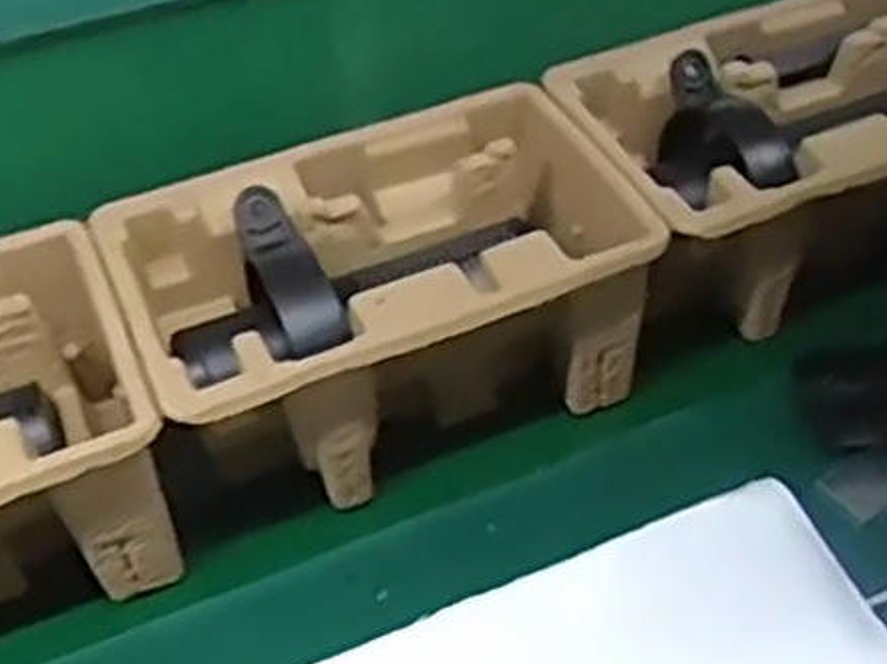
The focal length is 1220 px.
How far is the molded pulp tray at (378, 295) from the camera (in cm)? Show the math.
Endpoints: (150, 387), (669, 232)
Physical span ≈ 25.1 cm
Span in the image = √((669 − 150)² + (387 − 232)²) = 542 px
Distance = focal length × physical span ÷ span in the image = 1220 × 25.1 ÷ 542 = 56.5 cm
